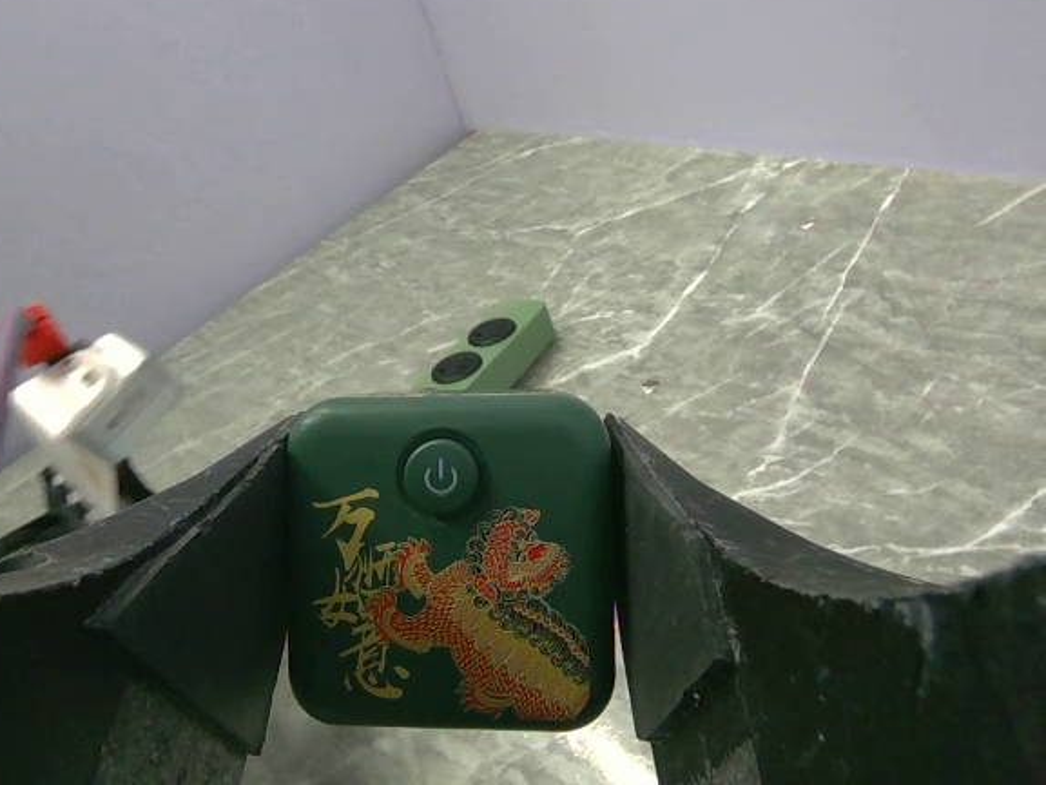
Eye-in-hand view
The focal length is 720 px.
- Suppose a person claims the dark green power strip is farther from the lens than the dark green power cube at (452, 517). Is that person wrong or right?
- right
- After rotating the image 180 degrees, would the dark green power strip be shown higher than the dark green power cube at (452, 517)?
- no
